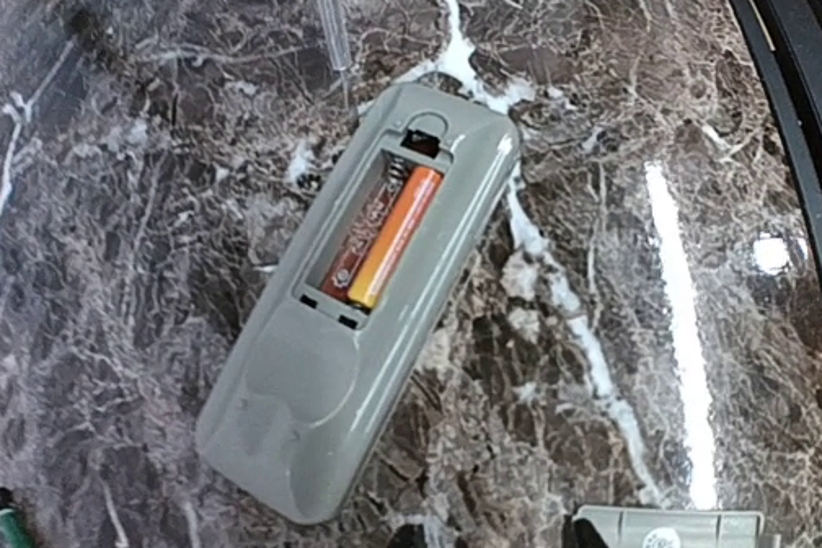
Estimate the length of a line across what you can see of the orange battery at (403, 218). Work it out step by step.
True size ~ 4.3 cm
Endpoints: (357, 305), (429, 170)
Apparent size = sqrt((429 - 357)**2 + (305 - 170)**2) = 153 px
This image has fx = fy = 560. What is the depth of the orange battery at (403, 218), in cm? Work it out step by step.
Distance = focal length * true size / apparent size = 560 * 4.3 / 153 = 15.7 cm
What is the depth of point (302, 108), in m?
0.192
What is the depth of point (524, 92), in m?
0.188
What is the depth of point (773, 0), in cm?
19.8
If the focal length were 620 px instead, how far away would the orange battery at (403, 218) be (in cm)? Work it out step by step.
Distance = focal length * true size / apparent size = 620 * 4.3 / 153 = 17.4 cm
